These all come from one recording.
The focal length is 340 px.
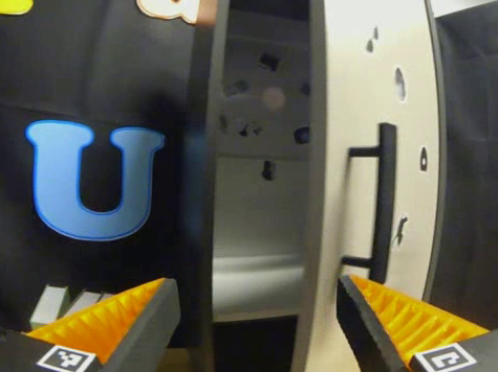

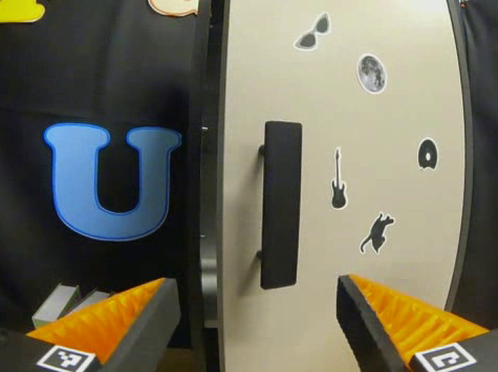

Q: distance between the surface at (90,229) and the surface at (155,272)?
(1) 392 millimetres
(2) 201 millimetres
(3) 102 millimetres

(2) 201 millimetres

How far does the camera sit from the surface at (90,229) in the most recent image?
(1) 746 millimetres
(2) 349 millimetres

(1) 746 millimetres

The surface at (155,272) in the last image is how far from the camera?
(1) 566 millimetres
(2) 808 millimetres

(2) 808 millimetres

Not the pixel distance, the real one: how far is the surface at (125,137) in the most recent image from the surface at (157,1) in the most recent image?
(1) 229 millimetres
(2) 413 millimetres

(2) 413 millimetres

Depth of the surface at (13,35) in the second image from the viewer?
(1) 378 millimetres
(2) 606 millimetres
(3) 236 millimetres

(2) 606 millimetres

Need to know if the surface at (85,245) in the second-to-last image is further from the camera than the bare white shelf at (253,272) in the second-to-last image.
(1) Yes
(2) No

(1) Yes

